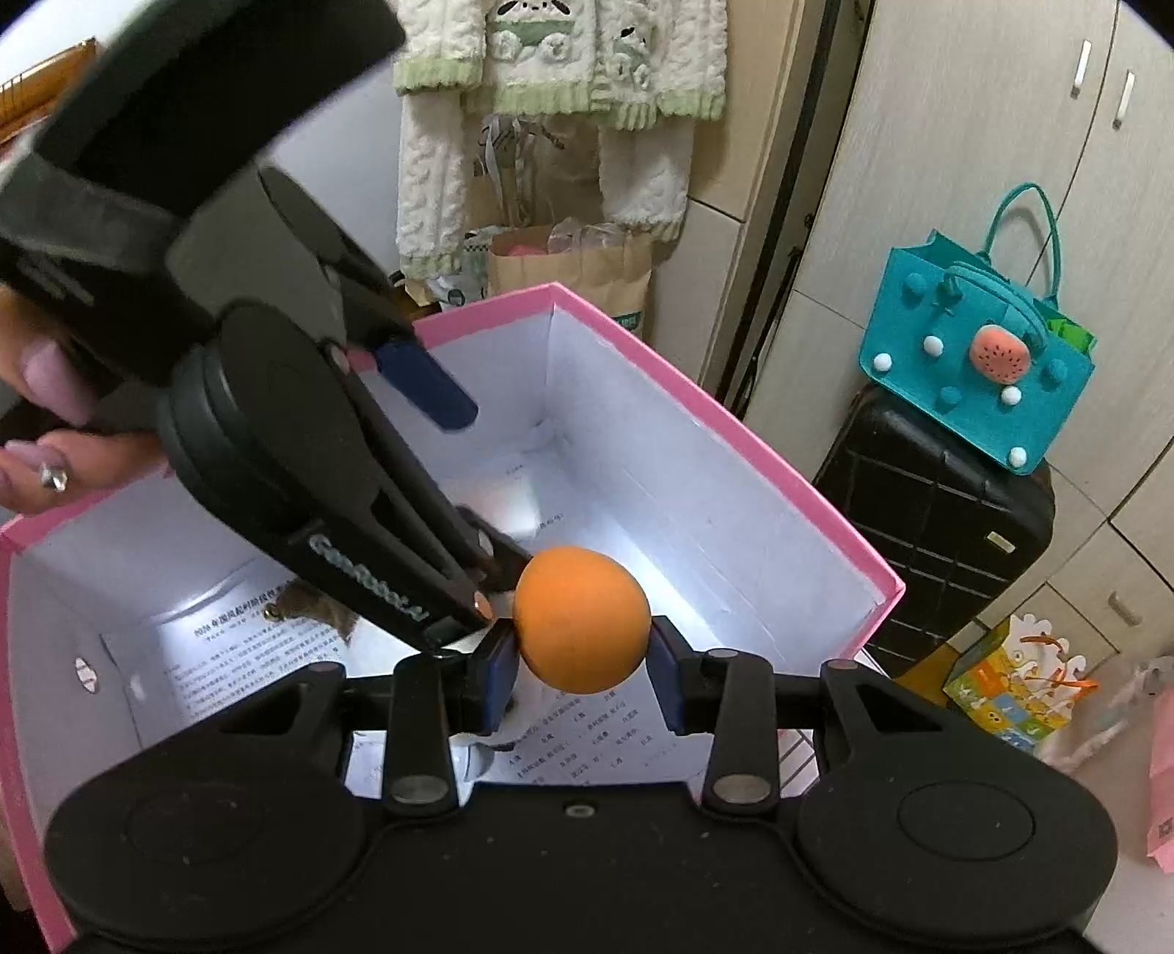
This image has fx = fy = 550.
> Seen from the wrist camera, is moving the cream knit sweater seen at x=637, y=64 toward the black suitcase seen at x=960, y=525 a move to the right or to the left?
right
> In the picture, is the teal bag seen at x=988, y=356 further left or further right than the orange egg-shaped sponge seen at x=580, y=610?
right
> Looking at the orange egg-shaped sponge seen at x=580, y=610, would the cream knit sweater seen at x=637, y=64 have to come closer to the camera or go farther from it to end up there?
closer
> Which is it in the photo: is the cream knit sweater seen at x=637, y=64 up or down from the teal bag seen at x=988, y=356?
up
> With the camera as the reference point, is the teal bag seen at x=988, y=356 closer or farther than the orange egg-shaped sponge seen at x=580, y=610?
farther
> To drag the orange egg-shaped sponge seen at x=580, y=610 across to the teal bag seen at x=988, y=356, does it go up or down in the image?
up
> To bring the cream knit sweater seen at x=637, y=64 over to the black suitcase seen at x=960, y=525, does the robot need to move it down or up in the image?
down
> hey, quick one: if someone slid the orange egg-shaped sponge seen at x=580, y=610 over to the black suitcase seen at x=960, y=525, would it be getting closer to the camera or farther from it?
farther
